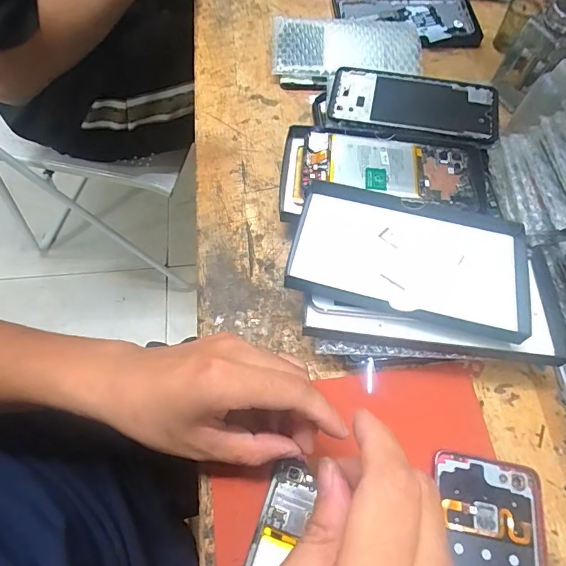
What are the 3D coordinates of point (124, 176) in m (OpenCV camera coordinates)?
(-0.291, -0.196, 0.753)

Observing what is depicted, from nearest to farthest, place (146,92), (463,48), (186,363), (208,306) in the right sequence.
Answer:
(186,363)
(208,306)
(463,48)
(146,92)

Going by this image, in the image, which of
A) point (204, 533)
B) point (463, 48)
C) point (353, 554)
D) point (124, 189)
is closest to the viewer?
point (353, 554)

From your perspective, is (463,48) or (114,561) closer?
(114,561)

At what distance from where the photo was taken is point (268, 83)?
0.451 m

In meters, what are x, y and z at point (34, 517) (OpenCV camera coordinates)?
(-0.190, 0.180, 0.315)

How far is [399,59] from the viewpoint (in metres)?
0.443

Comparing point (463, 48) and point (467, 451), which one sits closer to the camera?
point (467, 451)

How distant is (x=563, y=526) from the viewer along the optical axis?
28.4cm

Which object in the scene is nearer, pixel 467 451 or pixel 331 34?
pixel 467 451

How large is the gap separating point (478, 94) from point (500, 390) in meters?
0.281

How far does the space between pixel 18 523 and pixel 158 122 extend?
55.0cm

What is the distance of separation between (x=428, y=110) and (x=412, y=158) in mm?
60

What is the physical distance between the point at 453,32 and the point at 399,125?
192mm

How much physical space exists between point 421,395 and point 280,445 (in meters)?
0.122

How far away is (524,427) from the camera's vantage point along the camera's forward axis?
0.313 m

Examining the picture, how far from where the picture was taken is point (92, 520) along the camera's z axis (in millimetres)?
363

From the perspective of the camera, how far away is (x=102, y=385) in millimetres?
253

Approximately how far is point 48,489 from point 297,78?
0.458 meters

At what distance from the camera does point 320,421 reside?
9.36 inches

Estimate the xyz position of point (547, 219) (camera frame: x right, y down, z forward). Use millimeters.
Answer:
(202, -49, 315)

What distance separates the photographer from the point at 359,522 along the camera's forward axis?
0.465 feet

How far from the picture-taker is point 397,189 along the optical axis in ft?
1.190
